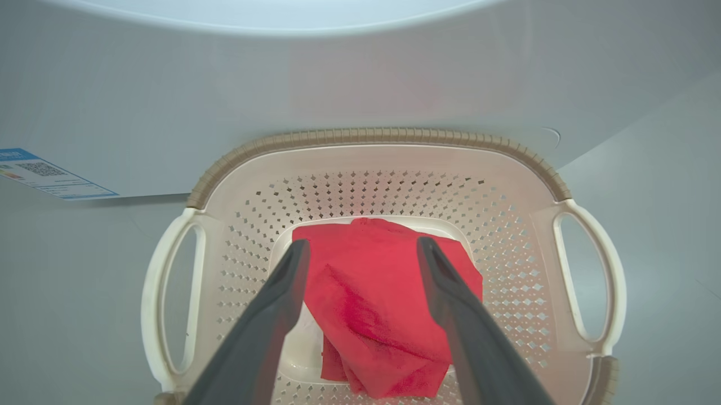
### Estimate depth: the surface at (295, 109). In centimetres, please.
I'd say 19 cm.

### Give the depth of the surface at (243, 95) relative to the camera. In centimetres, please.
Somewhere near 17 cm.

### Is the surface at (65, 244) or is the surface at (395, 332) the farther one from the camera?
Probably the surface at (65, 244).

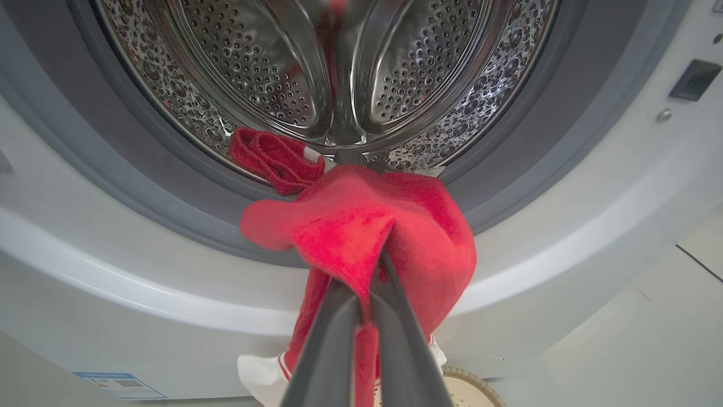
### Estimate depth: the surface at (604, 91). In centimetres, please.
I'd say 14 cm.

### Give the depth of the surface at (600, 178) relative to the camera. In centimetres, please.
Somewhere near 18 cm.

### Is the surface at (284, 193) or is the surface at (483, 324) the farther one from the camera?
Probably the surface at (483, 324).

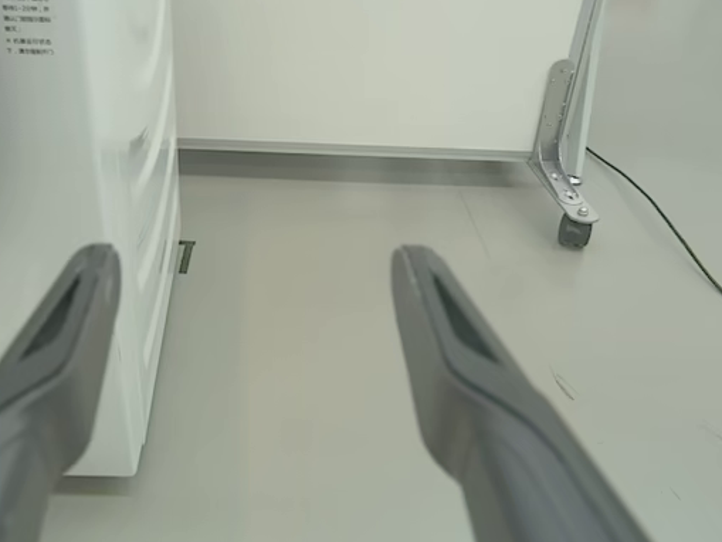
### Estimate depth: the surface at (641, 24). In centimetres, please.
I'd say 220 cm.

### Give the depth of the surface at (687, 230) relative to the camera. In centimetres, please.
Somewhere near 117 cm.

### Is the surface at (665, 166) or is the surface at (709, 239) the farther one from the camera?
Probably the surface at (665, 166).

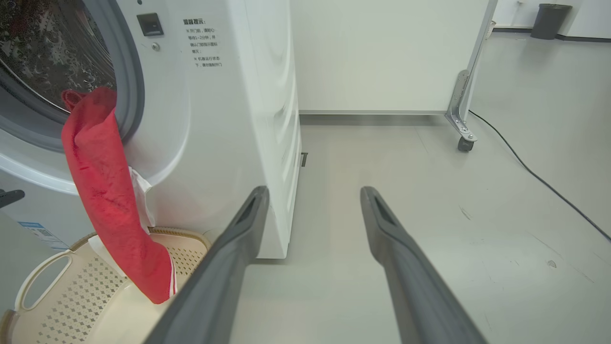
### Estimate depth: the drum located at (48, 52). In centimetres, please.
I'd say 42 cm.

### Give the depth of the surface at (487, 67) relative to the camera. In centimetres, please.
Somewhere near 151 cm.

### Is the white wheeled panel located at (382, 52) or is the surface at (534, 330) the farther one from the camera?
Probably the white wheeled panel located at (382, 52).

